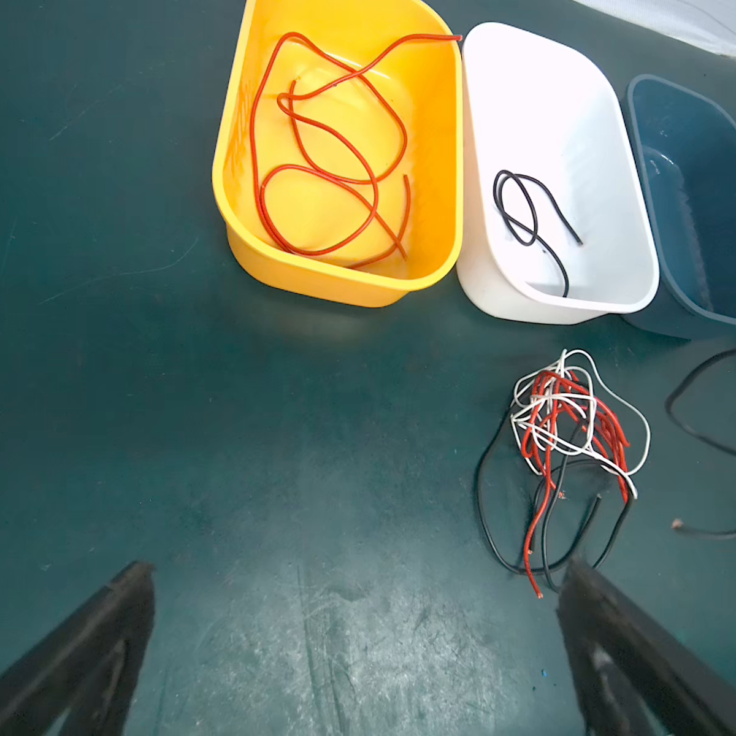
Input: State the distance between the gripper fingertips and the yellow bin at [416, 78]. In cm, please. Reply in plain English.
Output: The gap from the gripper tips to the yellow bin at [416, 78] is around 39.2 cm.
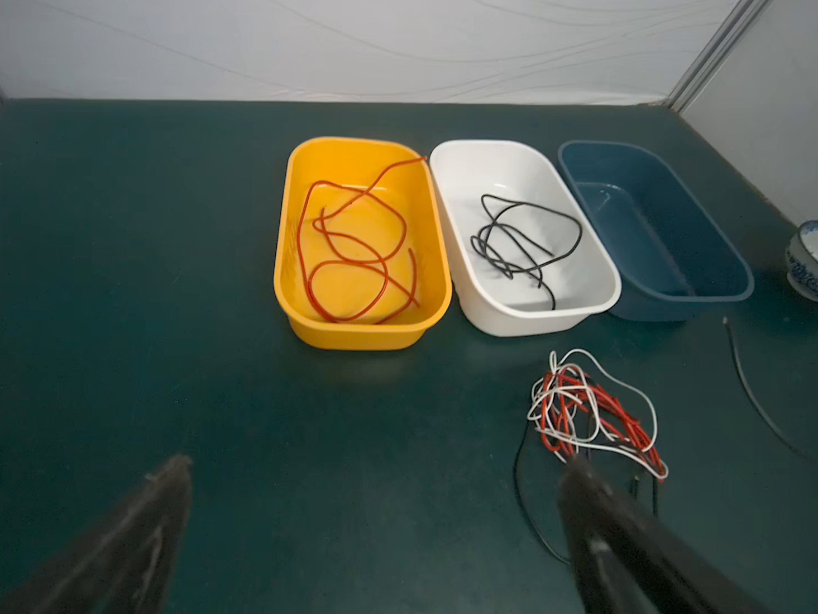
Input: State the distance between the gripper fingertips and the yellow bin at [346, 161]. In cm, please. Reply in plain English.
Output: The gap from the gripper tips to the yellow bin at [346, 161] is around 41.7 cm.
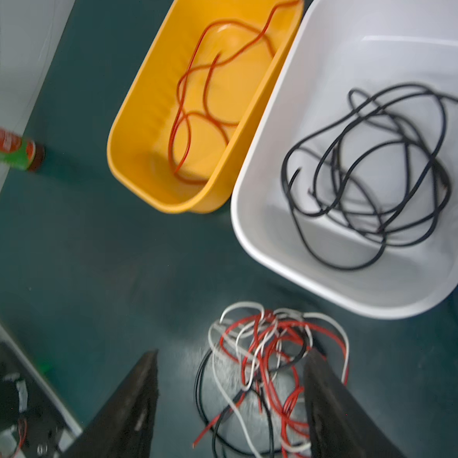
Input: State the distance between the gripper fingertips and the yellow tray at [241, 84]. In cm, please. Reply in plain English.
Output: The gap from the gripper tips to the yellow tray at [241, 84] is around 30.4 cm.
